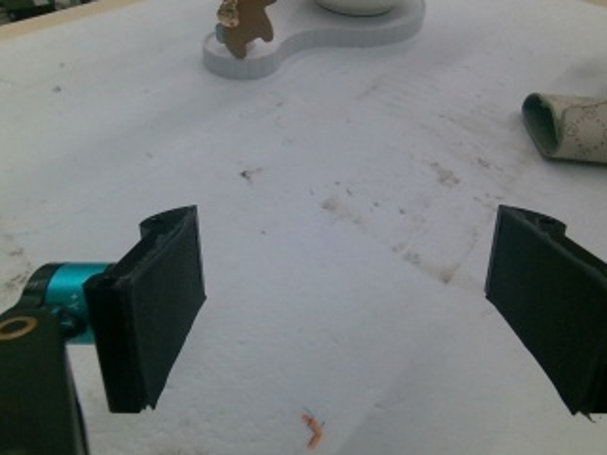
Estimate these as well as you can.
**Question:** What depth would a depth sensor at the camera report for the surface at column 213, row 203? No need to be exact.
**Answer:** Approximately 8 inches

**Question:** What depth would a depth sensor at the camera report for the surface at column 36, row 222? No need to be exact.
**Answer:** Approximately 8 inches

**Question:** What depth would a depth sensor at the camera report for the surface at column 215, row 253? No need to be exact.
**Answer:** Approximately 8 inches

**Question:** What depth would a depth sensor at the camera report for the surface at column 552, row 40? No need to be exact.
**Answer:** Approximately 16 inches

